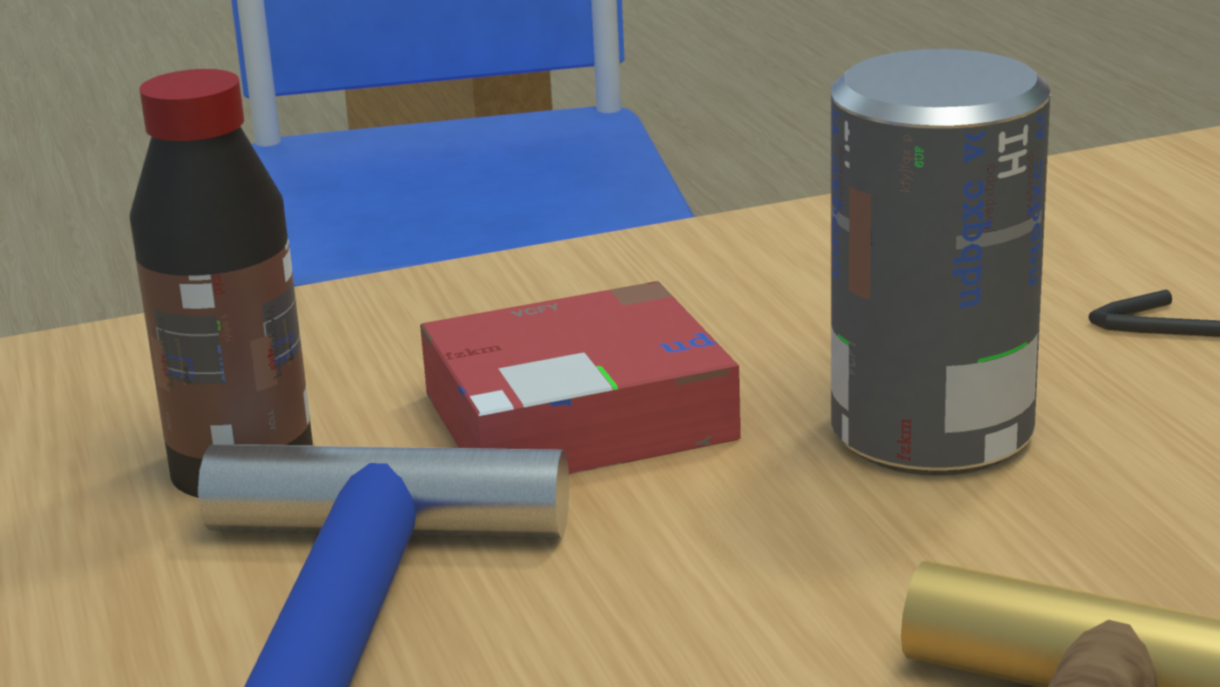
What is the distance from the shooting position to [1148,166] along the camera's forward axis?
34.80 inches

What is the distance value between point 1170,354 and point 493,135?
1554mm

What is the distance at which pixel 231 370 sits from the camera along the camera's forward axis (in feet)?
2.073

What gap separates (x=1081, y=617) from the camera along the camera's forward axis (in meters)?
0.522

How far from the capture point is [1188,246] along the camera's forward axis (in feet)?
2.632

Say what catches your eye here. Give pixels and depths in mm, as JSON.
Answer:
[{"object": "can", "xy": [937, 257], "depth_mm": 608}, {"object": "bottle", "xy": [214, 277], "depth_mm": 618}]

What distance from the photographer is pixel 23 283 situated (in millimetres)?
3101

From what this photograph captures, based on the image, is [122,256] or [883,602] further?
[122,256]

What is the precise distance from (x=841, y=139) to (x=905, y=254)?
4.0 cm

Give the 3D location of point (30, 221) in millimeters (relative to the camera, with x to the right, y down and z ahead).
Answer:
(-952, -201, 3344)

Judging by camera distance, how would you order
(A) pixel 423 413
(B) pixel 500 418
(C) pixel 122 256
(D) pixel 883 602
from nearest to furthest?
1. (D) pixel 883 602
2. (B) pixel 500 418
3. (A) pixel 423 413
4. (C) pixel 122 256

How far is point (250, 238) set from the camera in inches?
24.38

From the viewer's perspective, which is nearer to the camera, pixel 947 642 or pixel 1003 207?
pixel 947 642

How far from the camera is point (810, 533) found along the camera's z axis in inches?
24.23

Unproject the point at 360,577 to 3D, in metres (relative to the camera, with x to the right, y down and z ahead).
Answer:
(-0.069, 0.065, 0.561)

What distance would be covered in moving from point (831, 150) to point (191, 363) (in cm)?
20.9

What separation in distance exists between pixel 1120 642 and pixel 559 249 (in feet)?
1.214

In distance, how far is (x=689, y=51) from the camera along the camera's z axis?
4028 mm
